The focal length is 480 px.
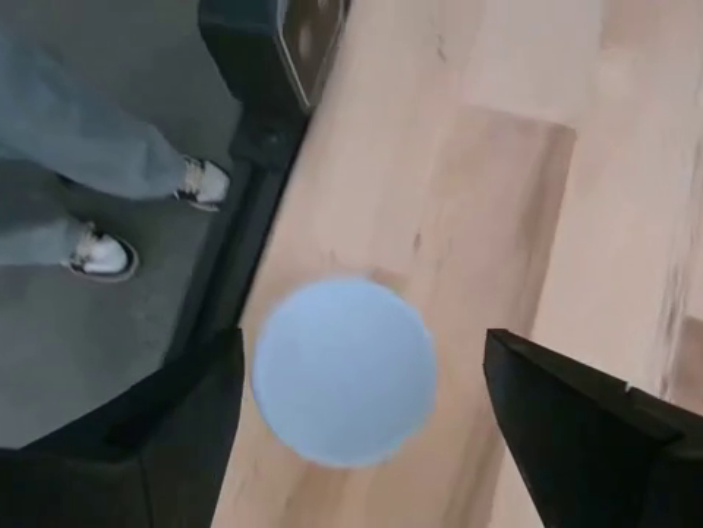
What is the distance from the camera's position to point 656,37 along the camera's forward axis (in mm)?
181

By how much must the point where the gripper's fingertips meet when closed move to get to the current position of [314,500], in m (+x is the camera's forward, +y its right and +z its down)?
(0.044, -0.017, 0.058)

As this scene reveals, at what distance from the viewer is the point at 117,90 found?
1.137 metres

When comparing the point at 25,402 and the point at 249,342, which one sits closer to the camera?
the point at 249,342

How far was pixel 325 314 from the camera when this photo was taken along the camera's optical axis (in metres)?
0.095

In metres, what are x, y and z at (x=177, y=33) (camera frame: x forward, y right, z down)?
(1.163, -0.437, -0.578)

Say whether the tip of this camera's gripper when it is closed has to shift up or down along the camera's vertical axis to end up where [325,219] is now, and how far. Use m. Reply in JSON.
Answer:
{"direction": "up", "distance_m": 0.035}

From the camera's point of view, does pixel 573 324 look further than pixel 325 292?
Yes

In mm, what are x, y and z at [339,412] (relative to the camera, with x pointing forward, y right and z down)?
(90, -3, 28)

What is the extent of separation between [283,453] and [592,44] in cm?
18.6

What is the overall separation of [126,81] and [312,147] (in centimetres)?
117.6

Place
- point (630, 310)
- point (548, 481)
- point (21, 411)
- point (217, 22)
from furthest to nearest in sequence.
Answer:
point (21, 411)
point (630, 310)
point (217, 22)
point (548, 481)

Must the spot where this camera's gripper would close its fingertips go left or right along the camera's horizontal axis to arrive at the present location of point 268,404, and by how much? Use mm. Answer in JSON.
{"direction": "left", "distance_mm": 21}

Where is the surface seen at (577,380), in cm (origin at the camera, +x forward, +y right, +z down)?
(7.9, 3.7, 1.9)

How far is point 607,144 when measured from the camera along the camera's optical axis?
173 millimetres

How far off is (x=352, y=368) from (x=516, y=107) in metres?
0.131

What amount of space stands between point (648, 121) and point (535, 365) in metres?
0.134

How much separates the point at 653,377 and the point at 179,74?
1218 mm

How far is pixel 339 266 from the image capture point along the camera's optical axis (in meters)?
0.170

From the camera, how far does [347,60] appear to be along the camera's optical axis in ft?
0.616

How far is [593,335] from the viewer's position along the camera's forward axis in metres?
0.160

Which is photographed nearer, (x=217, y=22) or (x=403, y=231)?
(x=217, y=22)

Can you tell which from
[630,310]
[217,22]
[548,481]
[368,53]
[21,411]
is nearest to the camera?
[548,481]

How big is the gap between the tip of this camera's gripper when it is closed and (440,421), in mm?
62

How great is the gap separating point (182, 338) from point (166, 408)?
4.12 inches

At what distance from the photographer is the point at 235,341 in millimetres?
98

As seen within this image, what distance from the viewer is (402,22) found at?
19.0 centimetres
